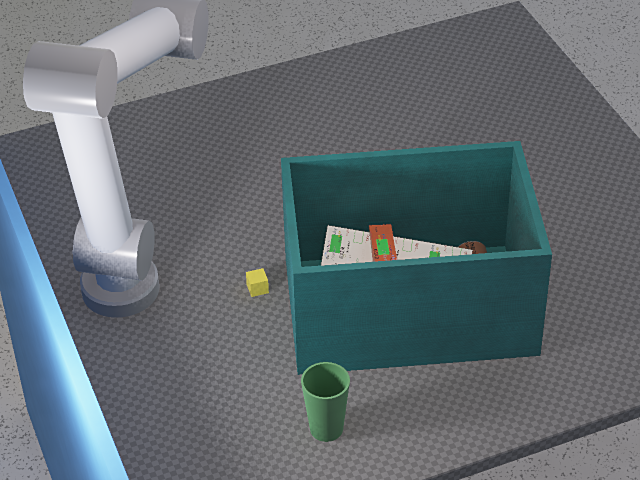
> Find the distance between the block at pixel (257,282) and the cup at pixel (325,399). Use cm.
34 centimetres
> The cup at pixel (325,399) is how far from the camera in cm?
224 centimetres
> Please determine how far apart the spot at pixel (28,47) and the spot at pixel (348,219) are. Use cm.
203 centimetres
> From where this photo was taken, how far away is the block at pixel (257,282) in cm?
253 centimetres
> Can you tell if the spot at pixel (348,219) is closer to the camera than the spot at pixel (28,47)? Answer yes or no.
yes
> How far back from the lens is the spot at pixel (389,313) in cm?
234 centimetres
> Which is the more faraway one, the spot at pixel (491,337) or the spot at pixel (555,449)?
the spot at pixel (555,449)
